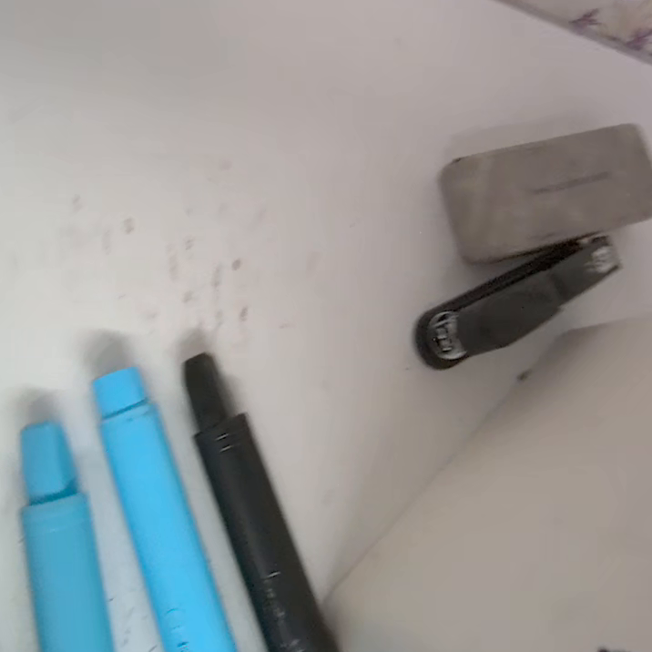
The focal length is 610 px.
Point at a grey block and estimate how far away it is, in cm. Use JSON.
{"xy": [557, 188], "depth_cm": 40.6}
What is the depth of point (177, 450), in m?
0.34
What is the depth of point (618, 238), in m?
0.46
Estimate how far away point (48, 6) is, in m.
0.35
